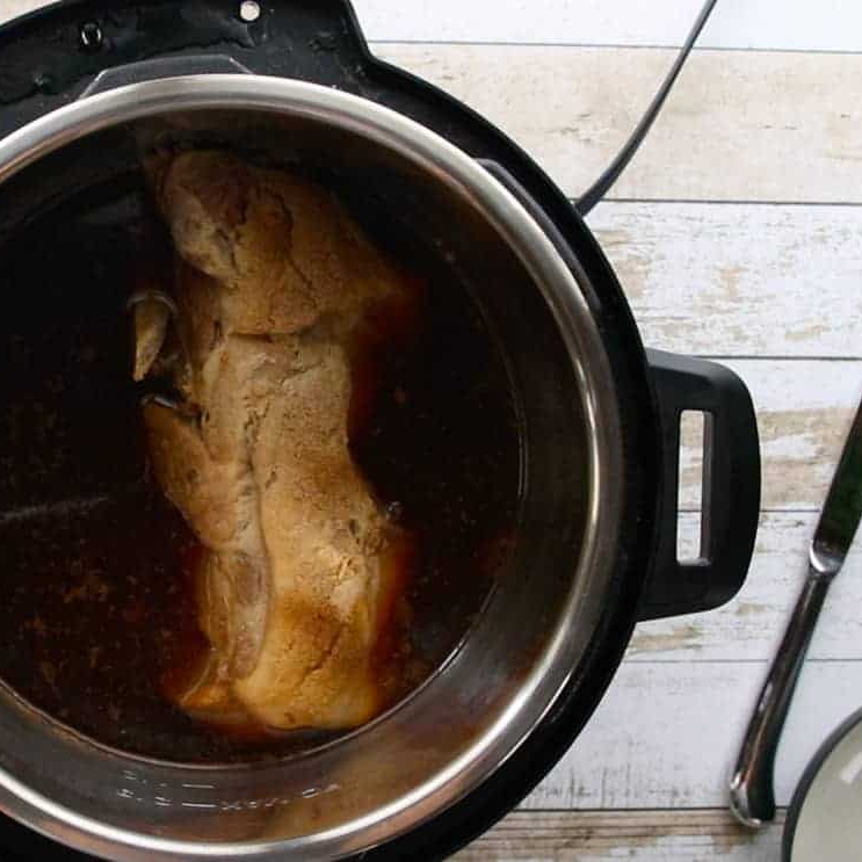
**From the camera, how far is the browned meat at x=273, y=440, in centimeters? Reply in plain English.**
The depth of the browned meat at x=273, y=440 is 56.1 cm.

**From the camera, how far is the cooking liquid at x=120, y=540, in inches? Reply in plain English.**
Measured from the camera, the cooking liquid at x=120, y=540 is 22.9 in away.

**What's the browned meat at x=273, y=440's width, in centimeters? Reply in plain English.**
The width across the browned meat at x=273, y=440 works out to 6.7 cm.

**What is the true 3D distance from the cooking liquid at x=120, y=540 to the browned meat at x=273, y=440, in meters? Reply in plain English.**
The distance separating the cooking liquid at x=120, y=540 and the browned meat at x=273, y=440 is roughly 0.066 m.

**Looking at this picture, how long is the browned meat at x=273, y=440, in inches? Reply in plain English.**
The estimate for the length of the browned meat at x=273, y=440 is 7.5 in.

